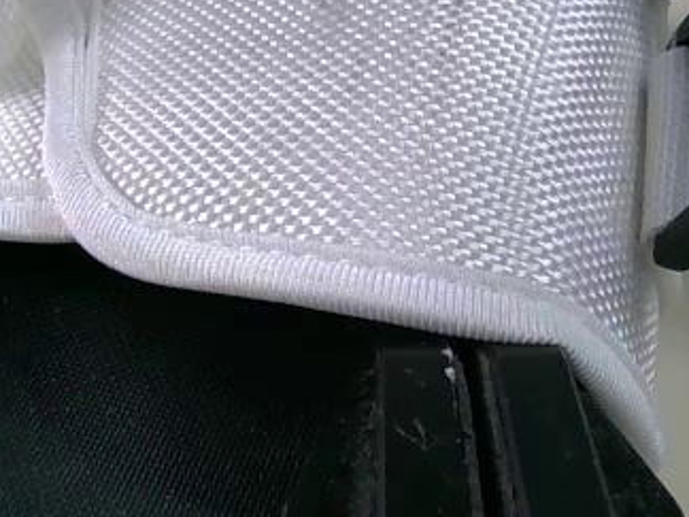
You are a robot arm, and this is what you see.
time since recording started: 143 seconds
Operator: Please tell me the depth of the spot located at (x=371, y=71) as seen from the camera. I need it in centimetres.
Robot: 10.1 centimetres
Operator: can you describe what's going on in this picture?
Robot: it's a close-up of a shiny, pale lilac-white woven material with a ribbed trim along its edge. below it there's dark fabric and a pair of black gripper fingers with some scuff marks. a bit of another pale strip with black parts shows at the right edge.
Operator: Point (x=3, y=58) — depth? I need it in centimetres.
Robot: 12.0 centimetres
Operator: how far away is point (x=683, y=60) from the camera in this shot
I need it in centimetres.
Robot: 10.9 centimetres
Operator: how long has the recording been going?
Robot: 143 seconds
Operator: Please identify which of point (x=473, y=264) and point (x=579, y=494) is nearest the camera.
Robot: point (x=579, y=494)
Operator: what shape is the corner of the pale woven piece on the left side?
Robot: rounded, like a smooth curve
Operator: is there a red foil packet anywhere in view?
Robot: no, there's no red foil packet in view.
